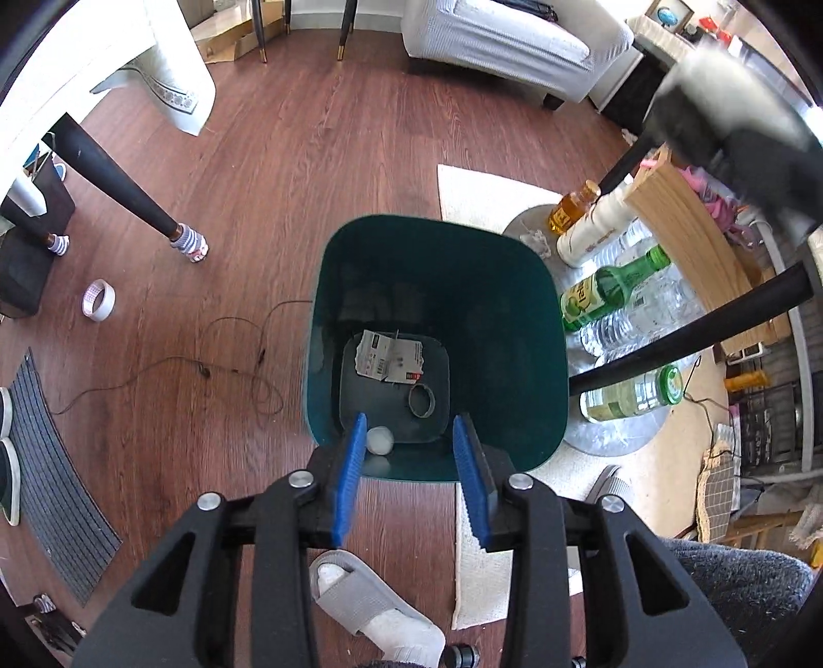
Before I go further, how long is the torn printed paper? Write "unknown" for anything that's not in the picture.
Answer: 11.0 centimeters
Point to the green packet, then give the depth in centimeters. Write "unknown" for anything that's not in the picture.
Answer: unknown
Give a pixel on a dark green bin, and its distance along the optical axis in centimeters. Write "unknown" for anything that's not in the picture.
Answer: column 515, row 328, 35.2 centimeters
